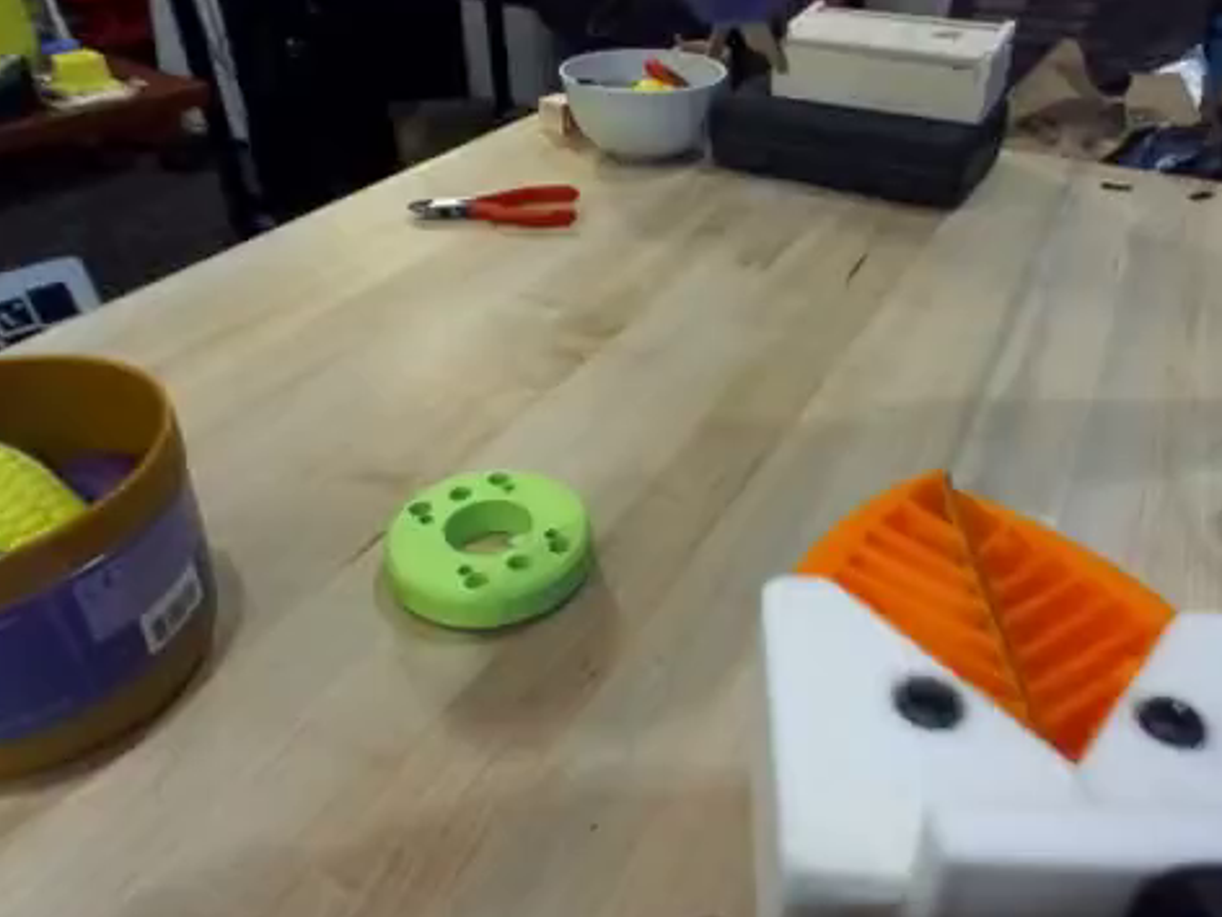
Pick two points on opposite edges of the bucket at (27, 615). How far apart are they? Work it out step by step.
True span ≈ 15.6 cm
Edges: (56, 356), (56, 765)
Span in pixels = 765 - 356 = 409 px
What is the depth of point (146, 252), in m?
2.889
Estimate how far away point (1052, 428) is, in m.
0.524
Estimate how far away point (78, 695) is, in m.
0.315
